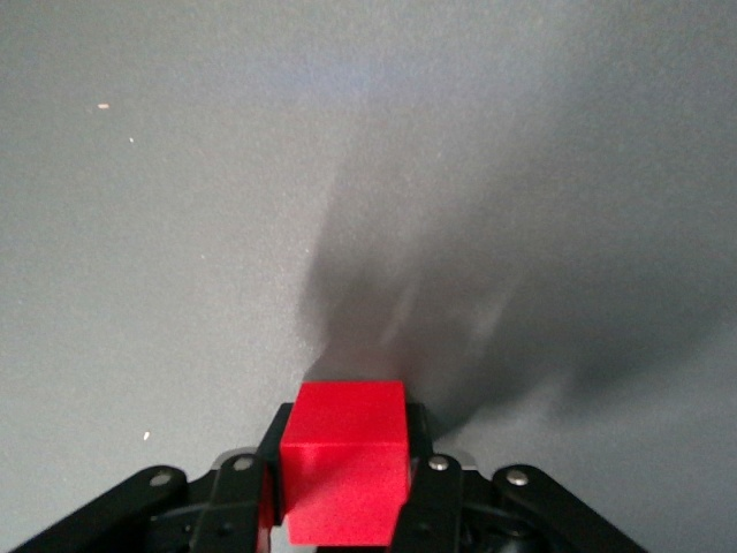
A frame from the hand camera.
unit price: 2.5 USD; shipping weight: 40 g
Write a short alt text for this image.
A robot gripper grasping a red block above a grey surface.
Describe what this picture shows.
A black robotic gripper holds a red block over a plain grey surface, with a soft shadow spreading to the upper right.
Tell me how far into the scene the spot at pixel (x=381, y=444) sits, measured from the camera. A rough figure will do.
12 centimetres
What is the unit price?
The unit price is 2.5 USD.
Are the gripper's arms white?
No, they're black.
